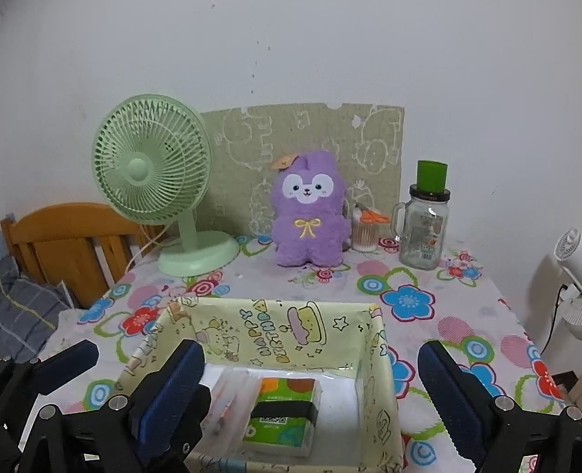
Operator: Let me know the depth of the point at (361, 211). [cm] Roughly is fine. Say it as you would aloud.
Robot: Fifty-three centimetres.
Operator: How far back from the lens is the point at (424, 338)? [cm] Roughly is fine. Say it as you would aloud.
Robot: Thirty-one centimetres.
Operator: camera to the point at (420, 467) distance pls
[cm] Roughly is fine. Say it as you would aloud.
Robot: Sixteen centimetres.
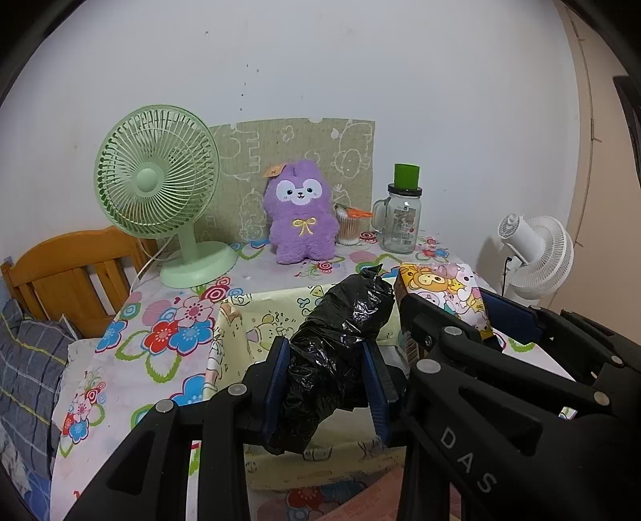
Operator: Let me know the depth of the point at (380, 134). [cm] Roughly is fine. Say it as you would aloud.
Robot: Fifty centimetres.
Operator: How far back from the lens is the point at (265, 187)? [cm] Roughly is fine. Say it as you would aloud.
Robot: Fifty-two centimetres.
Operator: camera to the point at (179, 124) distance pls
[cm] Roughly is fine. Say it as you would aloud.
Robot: Twenty-five centimetres.
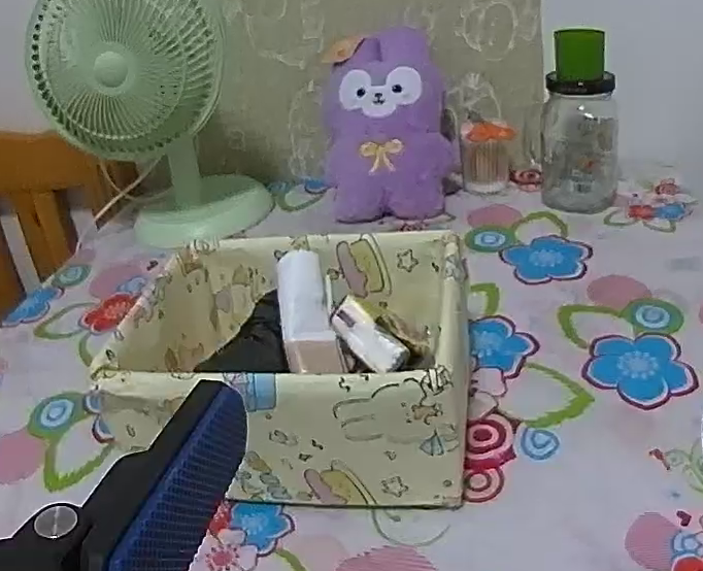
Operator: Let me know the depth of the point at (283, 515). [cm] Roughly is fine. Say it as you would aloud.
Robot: Thirty-five centimetres.
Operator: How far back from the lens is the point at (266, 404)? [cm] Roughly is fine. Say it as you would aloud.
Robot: Thirty-one centimetres.
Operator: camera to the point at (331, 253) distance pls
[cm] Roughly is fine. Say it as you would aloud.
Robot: Forty-three centimetres.
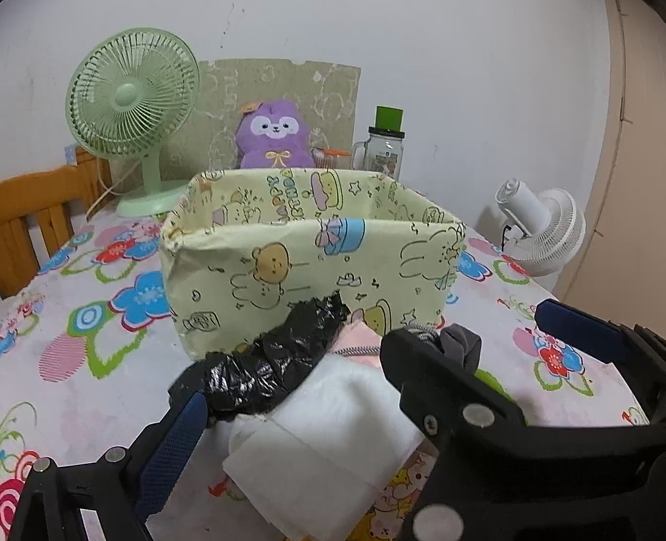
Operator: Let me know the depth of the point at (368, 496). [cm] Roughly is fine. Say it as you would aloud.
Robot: Nine centimetres.
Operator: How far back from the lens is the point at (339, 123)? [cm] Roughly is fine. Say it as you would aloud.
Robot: Sixty-three centimetres.
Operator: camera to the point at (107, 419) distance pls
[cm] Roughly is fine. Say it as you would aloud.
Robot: Thirteen centimetres.
